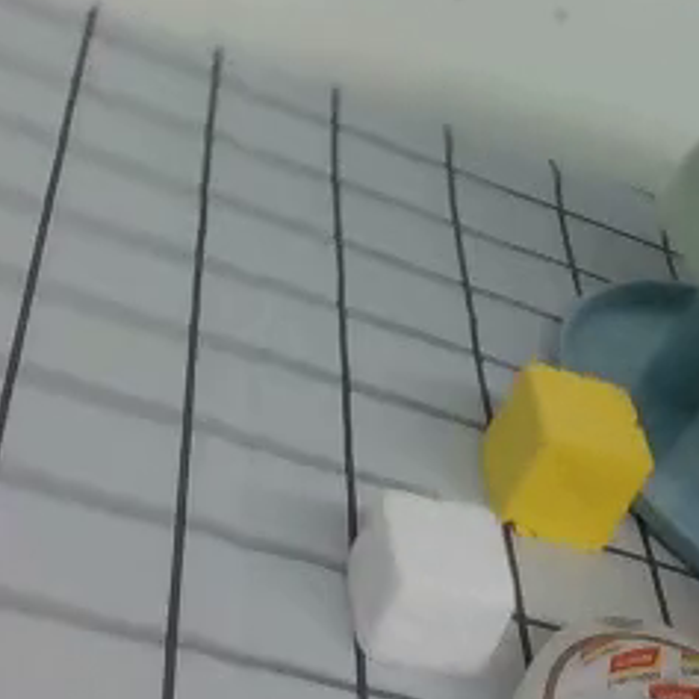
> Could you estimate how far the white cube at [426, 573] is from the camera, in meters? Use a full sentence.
Looking through the camera, the white cube at [426, 573] is about 0.423 m away.
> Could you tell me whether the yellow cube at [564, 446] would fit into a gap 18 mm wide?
No
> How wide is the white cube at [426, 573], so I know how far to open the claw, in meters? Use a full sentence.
The true width of the white cube at [426, 573] is 0.040 m.
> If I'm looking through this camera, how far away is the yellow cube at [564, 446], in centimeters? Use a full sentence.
The yellow cube at [564, 446] has a depth from the camera of 48.3 cm.
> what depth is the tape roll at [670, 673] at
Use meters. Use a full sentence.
In camera coordinates, the tape roll at [670, 673] has a depth of 0.458 m.
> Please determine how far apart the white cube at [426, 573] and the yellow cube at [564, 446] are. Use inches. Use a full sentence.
The yellow cube at [564, 446] lies at a distance from the white cube at [426, 573] of about 2.9 in.
